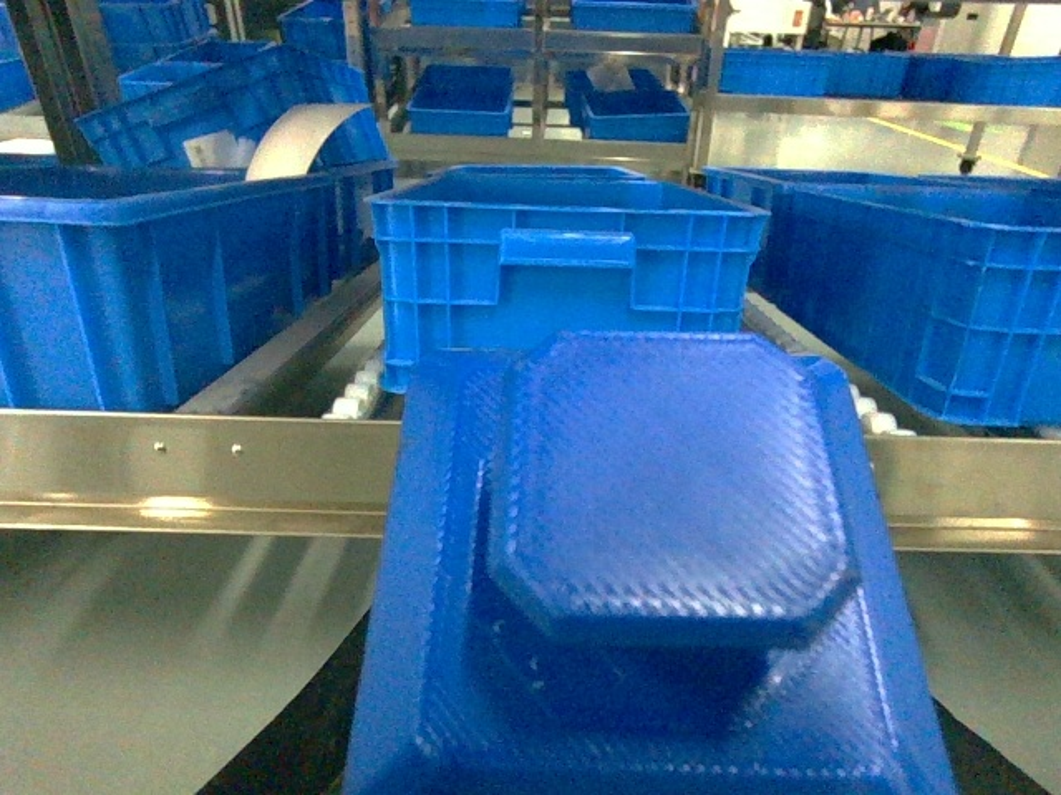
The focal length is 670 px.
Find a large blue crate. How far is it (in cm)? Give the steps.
Location: (499, 260)
Edge pixels: (384, 288), (765, 217)
Apparent size = √((765 - 384)² + (288 - 217)²) = 388 px
Physical size ≈ 30.3 cm
Depth = focal length × physical size / apparent size = 670 × 30.3 / 388 = 52.3 cm
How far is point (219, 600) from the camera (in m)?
0.836
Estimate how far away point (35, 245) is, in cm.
43.4
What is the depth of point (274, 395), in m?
0.565
